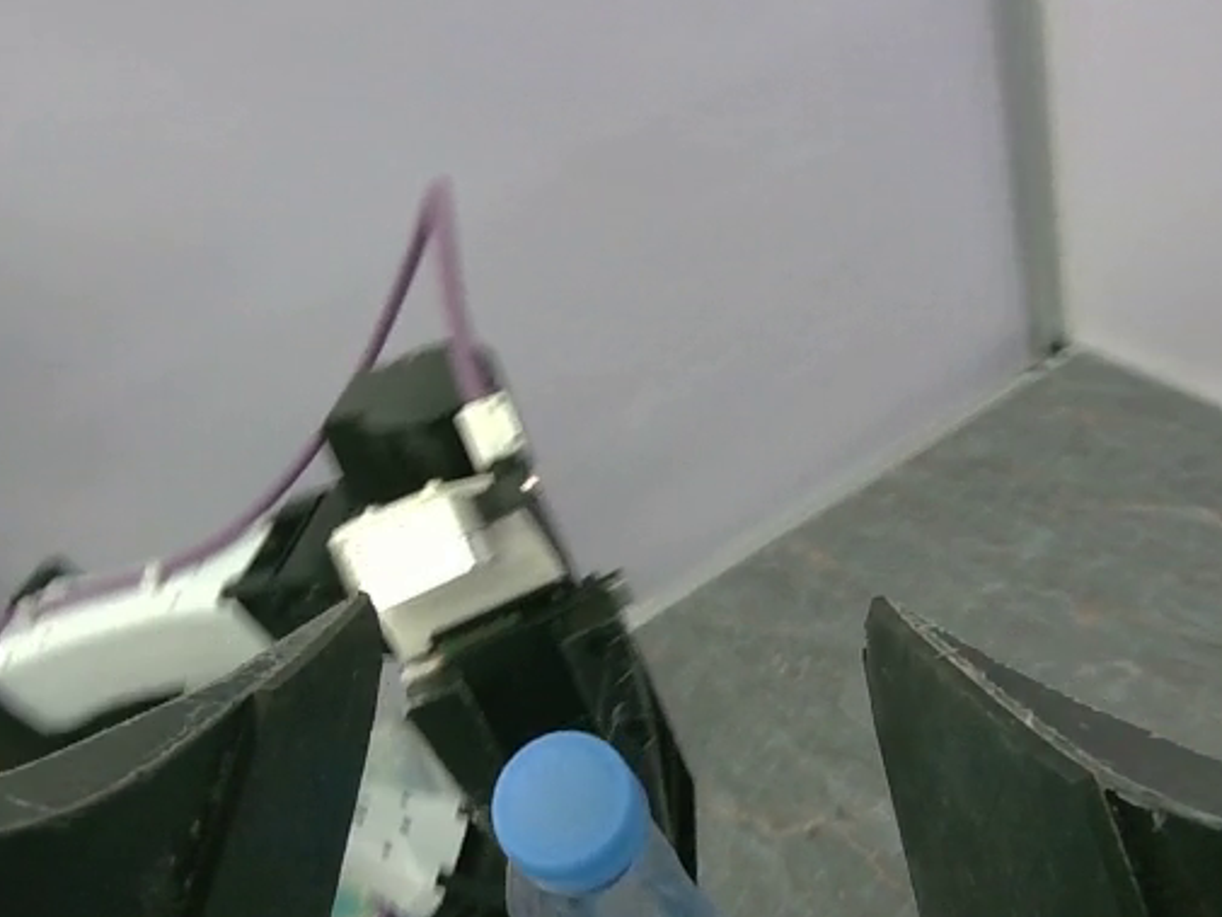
Imagine sliding the blue cap at (572, 809) to where the blue-labelled bottle at (603, 898) is: how far left/right, up/down and forward/back does it go, by the camera's axes? Report lengths in cm.
right: 0.7 cm, down: 2.4 cm and forward: 0.7 cm
Please say whether the blue cap at (572, 809) is too wide for gripper fingers that open to 2 cm.
yes
